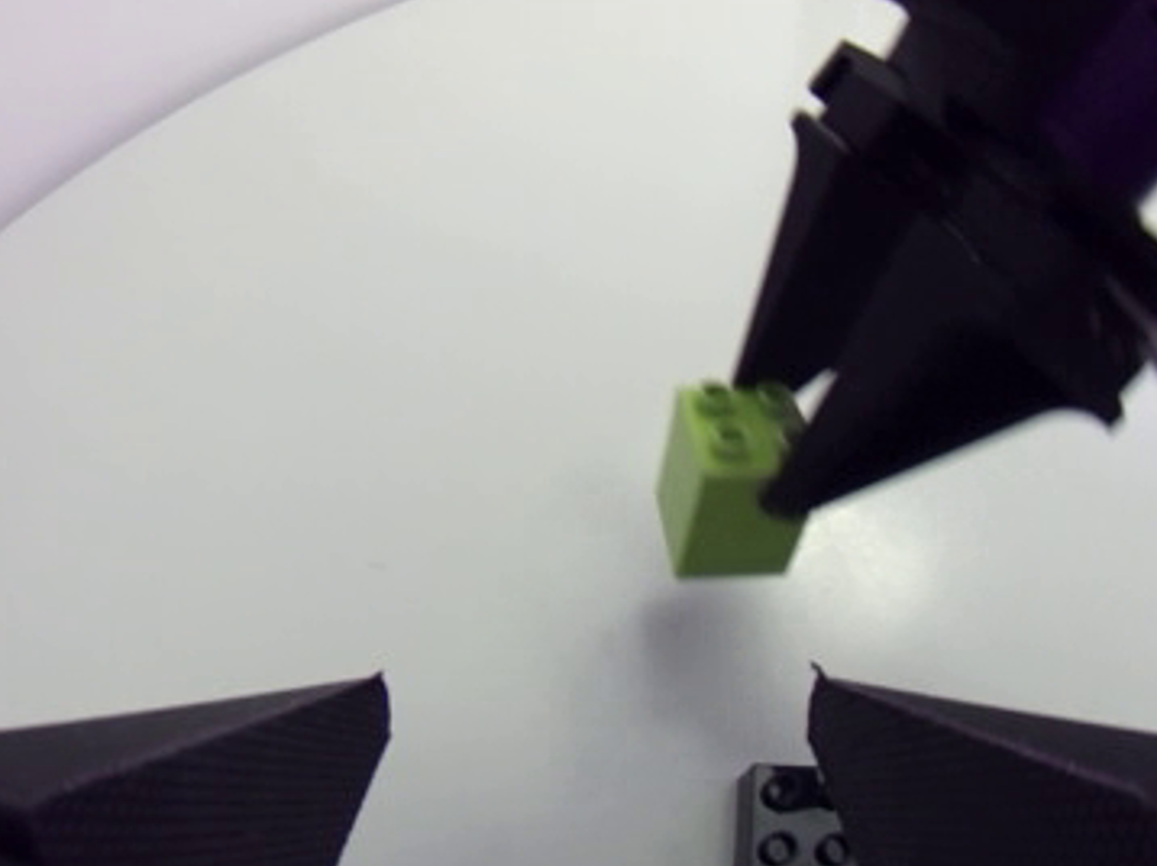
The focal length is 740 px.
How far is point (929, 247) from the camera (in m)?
0.12
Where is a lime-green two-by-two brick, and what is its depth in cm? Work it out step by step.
Pixel: (738, 428)
Opposite edges: (730, 389), (730, 573)
Span in pixels = 573 - 389 = 184 px
True span ≈ 4.6 cm
Depth = focal length * true span / span in pixels = 740 * 4.6 / 184 = 18.5 cm
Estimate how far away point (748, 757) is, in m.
0.20
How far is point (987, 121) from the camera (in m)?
0.11
